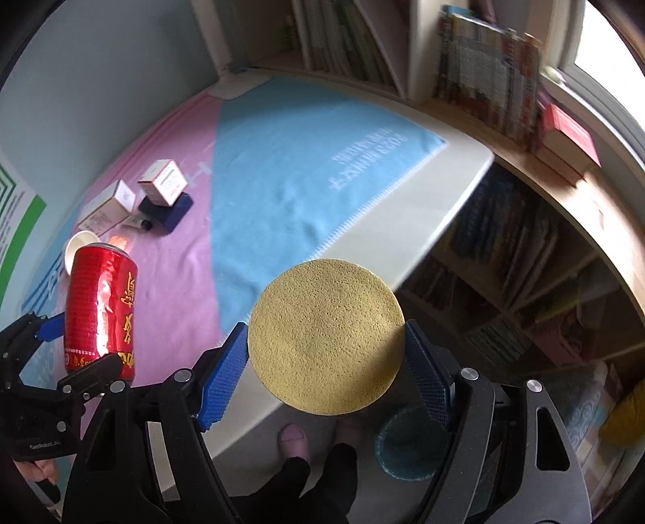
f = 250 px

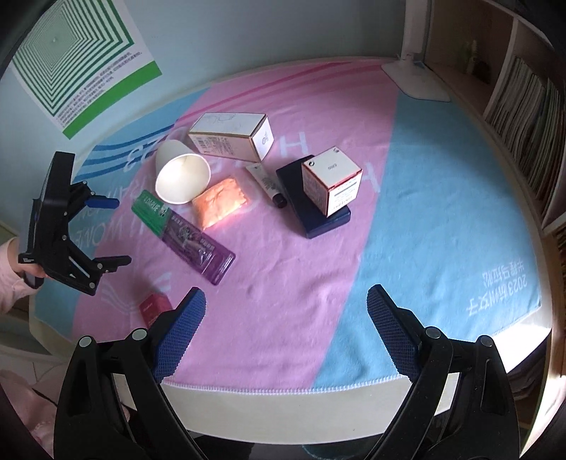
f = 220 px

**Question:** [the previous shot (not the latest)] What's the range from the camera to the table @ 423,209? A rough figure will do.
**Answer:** 23 cm

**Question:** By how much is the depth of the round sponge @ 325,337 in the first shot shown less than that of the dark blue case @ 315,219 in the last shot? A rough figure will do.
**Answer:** 10 cm

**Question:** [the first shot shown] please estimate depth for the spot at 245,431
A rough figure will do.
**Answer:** 16 cm

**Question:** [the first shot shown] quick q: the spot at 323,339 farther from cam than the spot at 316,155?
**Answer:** no

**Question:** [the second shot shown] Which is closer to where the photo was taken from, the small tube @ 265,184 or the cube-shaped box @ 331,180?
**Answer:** the cube-shaped box

